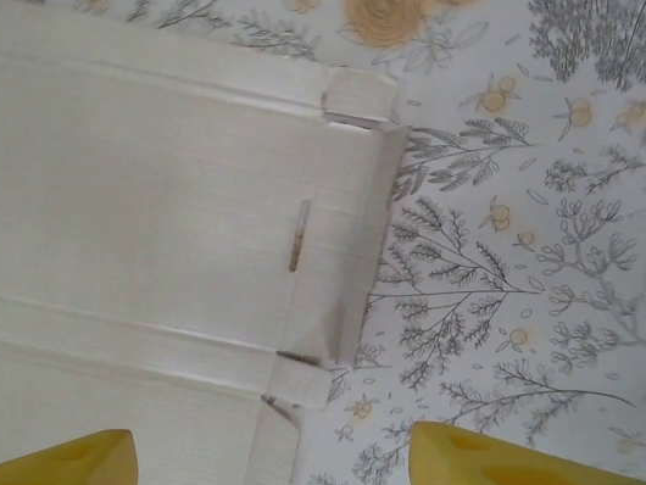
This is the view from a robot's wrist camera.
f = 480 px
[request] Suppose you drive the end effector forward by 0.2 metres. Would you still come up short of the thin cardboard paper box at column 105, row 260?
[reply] no
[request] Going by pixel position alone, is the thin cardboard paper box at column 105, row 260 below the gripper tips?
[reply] no
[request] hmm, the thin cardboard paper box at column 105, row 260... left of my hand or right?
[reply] left
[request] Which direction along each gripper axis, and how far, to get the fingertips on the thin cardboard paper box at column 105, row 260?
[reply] left: 0.087 metres, down: 0.035 metres and forward: 0.168 metres
